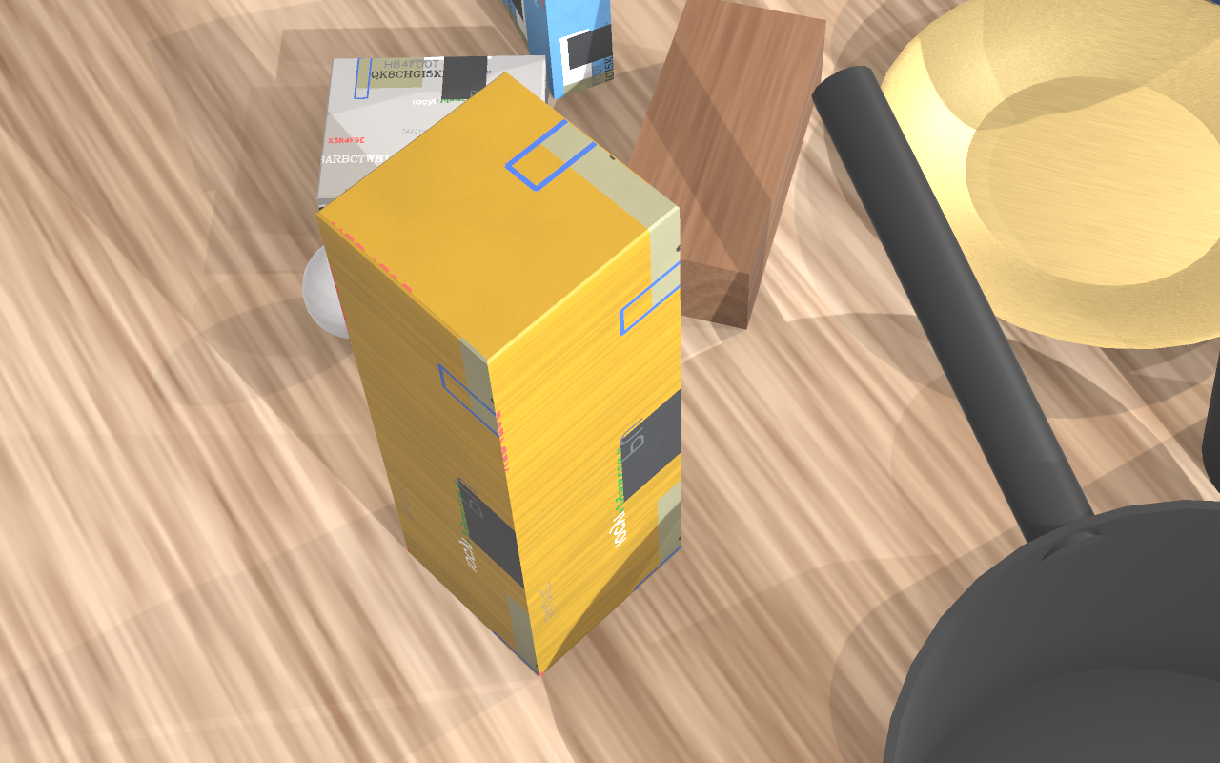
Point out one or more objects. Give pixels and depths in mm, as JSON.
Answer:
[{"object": "block", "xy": [729, 143], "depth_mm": 744}]

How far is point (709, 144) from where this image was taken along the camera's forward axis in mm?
744

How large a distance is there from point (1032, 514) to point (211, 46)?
0.440 metres

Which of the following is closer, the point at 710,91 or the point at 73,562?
the point at 73,562

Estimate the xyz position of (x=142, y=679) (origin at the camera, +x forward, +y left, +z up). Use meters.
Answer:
(0.674, 0.166, -0.106)

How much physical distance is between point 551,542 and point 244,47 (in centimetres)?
33.4

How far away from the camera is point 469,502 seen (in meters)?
0.591

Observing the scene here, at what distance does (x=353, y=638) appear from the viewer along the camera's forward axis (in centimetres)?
67.9

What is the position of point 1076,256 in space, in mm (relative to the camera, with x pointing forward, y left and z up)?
(751, -184, 50)

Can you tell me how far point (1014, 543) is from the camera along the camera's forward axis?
27.17 inches

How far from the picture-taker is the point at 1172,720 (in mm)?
648

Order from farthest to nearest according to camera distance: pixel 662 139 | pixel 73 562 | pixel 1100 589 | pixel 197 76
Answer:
1. pixel 197 76
2. pixel 662 139
3. pixel 73 562
4. pixel 1100 589

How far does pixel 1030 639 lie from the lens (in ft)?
2.038

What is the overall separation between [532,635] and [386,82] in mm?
261

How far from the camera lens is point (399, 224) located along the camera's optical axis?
20.41 inches

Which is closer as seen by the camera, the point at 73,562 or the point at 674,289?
the point at 674,289

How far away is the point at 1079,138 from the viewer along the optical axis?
78.2 centimetres

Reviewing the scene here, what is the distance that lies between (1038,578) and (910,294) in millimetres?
97
